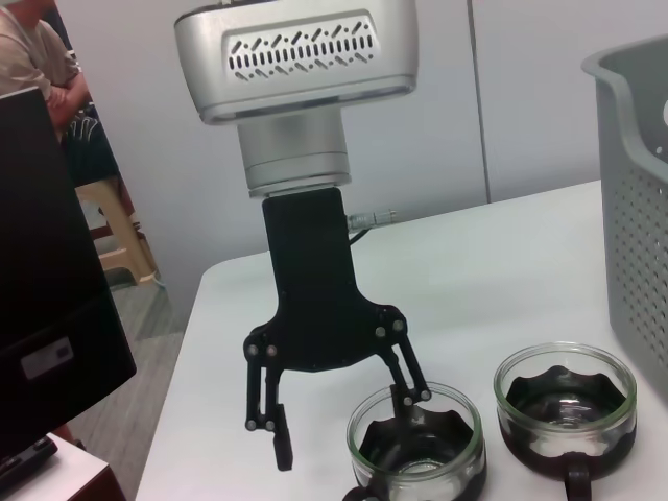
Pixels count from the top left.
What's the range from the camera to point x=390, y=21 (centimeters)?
~26.6 centimeters
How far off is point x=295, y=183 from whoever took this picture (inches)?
~11.8 inches
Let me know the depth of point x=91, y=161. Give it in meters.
~2.185 meters
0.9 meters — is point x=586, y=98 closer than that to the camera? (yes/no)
yes
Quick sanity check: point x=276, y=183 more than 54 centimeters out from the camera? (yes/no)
no
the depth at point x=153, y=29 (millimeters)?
~628 millimeters
